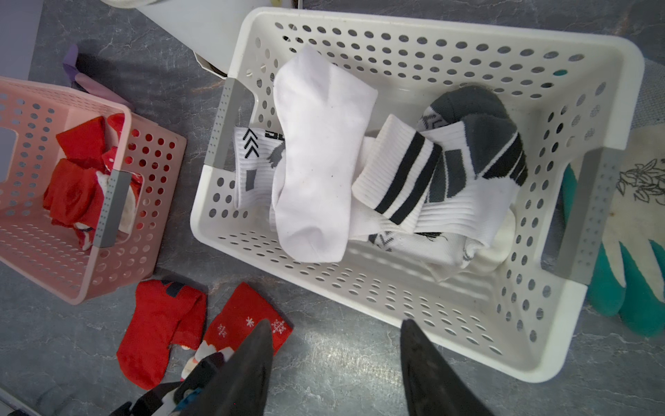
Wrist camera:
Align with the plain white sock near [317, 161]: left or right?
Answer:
That's left.
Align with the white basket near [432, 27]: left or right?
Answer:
That's right.
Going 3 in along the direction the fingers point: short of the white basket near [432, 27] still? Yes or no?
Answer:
yes
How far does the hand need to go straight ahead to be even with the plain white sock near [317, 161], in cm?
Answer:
About 13.3 cm.
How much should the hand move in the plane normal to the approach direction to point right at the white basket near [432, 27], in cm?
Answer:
It's 7.1 cm to the right and 11.9 cm up in the gripper's frame.
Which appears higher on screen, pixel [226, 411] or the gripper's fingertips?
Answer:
The gripper's fingertips are higher in the photo.
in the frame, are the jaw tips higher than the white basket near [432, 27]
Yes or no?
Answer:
No.
